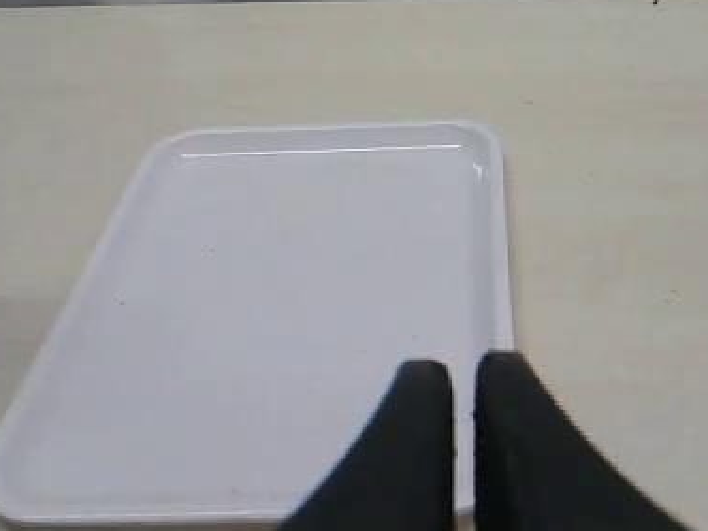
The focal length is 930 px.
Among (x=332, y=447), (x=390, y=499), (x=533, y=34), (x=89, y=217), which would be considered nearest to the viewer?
(x=390, y=499)

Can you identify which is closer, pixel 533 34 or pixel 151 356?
pixel 151 356

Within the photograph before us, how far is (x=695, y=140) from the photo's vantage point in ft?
1.636

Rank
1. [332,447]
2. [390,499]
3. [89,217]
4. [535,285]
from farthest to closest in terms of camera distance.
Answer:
[89,217], [535,285], [332,447], [390,499]

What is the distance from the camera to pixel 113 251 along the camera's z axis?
0.453 m

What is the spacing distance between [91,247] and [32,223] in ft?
0.138

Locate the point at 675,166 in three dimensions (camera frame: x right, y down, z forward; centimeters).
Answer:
(17.0, -5.2, 48.1)

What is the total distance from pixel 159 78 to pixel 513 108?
0.231 metres

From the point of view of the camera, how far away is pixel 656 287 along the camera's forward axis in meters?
0.407

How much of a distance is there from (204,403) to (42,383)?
68mm

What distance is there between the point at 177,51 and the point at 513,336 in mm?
357

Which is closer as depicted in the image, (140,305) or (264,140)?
(140,305)

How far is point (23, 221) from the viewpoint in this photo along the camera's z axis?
488mm

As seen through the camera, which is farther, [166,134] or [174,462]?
[166,134]

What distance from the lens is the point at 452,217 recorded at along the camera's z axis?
45.9cm

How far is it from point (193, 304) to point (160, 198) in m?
0.090

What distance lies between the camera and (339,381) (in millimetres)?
380

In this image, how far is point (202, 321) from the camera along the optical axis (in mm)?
416

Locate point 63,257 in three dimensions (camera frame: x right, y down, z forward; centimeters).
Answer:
(-14.0, -0.5, 46.3)

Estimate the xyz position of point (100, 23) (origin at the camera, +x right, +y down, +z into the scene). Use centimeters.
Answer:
(-18.3, -17.6, 68.1)

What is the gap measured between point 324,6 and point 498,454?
0.628 m

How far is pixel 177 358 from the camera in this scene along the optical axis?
1.308 ft

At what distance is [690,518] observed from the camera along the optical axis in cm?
31.6
